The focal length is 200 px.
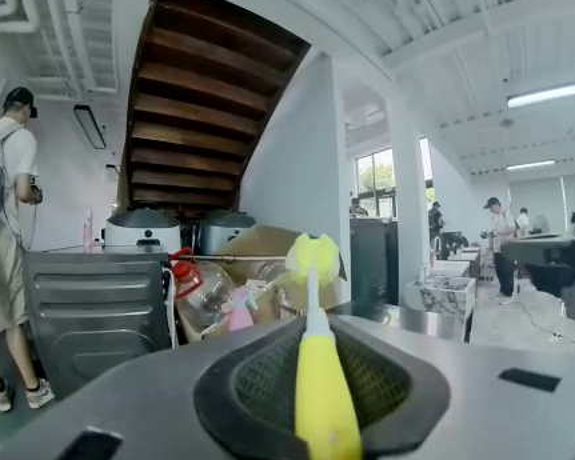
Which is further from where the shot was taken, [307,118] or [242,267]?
[307,118]

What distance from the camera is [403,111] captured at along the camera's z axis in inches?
63.06

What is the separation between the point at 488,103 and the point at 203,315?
149.19 inches

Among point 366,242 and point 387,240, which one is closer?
point 366,242

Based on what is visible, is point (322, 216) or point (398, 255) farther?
point (398, 255)

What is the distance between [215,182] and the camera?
7.540ft

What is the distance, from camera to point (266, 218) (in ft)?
6.712

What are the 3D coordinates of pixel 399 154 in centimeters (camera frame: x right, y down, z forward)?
(107.4, -74.1, 167.7)

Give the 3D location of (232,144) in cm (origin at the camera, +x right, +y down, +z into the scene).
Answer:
(-58.2, -87.7, 197.7)

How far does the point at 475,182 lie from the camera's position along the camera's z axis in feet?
12.847

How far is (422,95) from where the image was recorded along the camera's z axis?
1871mm

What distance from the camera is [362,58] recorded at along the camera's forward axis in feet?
4.125

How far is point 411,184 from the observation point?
1.588 m

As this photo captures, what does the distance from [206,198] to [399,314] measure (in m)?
2.390

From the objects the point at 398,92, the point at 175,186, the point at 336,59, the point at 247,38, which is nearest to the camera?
the point at 247,38

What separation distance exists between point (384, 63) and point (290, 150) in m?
1.227

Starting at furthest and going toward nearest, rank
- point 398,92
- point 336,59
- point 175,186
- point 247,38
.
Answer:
point 175,186 > point 398,92 > point 336,59 > point 247,38

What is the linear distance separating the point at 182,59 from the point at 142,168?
1178 millimetres

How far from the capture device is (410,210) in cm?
160.6

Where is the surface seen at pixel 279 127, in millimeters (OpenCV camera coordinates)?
(-97, -1015, 1857)

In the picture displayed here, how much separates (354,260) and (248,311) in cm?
101.1

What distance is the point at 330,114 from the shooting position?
130.5cm

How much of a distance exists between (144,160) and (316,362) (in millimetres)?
2257
